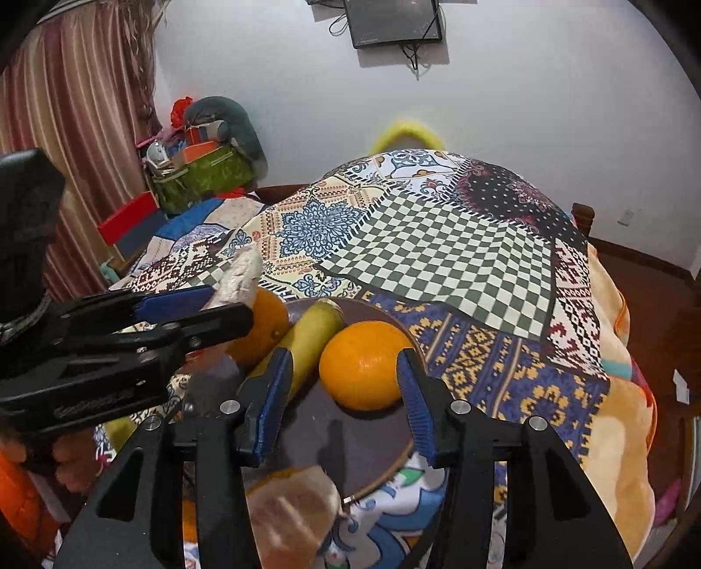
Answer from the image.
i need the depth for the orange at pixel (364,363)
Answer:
Roughly 15.7 centimeters.
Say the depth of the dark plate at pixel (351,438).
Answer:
16.0 centimeters.
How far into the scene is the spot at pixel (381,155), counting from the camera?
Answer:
Approximately 47.3 centimeters.
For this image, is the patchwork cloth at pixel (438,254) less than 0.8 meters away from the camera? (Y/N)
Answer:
Y
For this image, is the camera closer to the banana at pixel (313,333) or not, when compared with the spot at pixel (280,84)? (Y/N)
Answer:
Y
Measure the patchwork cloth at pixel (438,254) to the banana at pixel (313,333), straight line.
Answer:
Roughly 18.7 centimeters.
